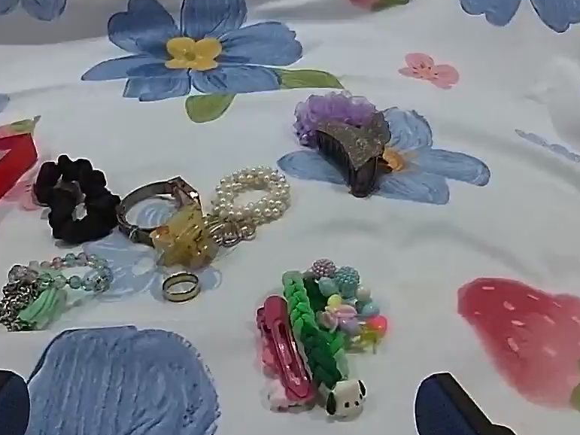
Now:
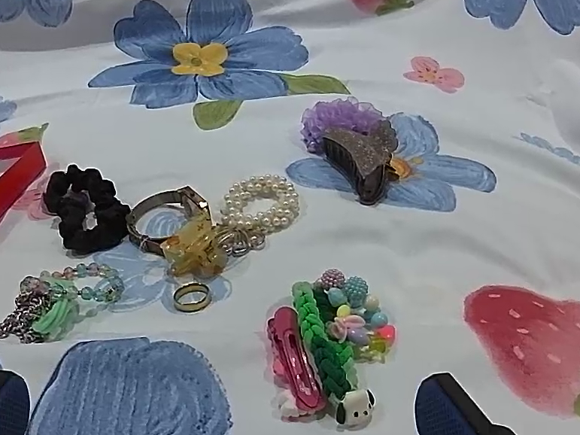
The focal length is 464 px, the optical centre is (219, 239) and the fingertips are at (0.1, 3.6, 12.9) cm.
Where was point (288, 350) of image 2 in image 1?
[278, 339]
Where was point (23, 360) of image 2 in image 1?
[10, 348]
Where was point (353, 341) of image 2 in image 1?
[344, 331]
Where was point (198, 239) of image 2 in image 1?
[188, 229]
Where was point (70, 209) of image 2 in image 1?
[60, 200]
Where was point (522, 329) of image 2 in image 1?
[517, 321]
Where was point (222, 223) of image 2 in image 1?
[212, 213]
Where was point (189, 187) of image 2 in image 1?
[180, 178]
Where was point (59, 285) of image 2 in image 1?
[48, 274]
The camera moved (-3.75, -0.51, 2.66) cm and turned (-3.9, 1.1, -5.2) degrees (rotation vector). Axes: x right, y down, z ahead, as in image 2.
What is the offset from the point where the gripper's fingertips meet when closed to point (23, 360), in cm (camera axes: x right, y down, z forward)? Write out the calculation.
Match in image 1: (10, 348)
Lens distortion: too large to triangulate
Depth ~ 22.4 cm
Right of the camera ~ -10.4 cm
Down from the camera ~ 6.4 cm
Offset = (right, down, depth) - fingertips = (-10.4, 6.4, 22.4) - (0.1, 3.6, 12.9) = (-10.5, 2.8, 9.5) cm
Would closing now pinch that exact spot? no
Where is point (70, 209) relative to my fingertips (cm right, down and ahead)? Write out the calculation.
Match in image 1: (60, 200)
Lens distortion: too large to triangulate
Depth ~ 34.9 cm
Right of the camera ~ -11.7 cm
Down from the camera ~ -2.4 cm
Offset = (right, down, depth) - fingertips = (-11.7, -2.4, 34.9) - (0.1, 3.6, 12.9) = (-11.8, -6.0, 22.0) cm
Would closing now pinch that exact spot? no
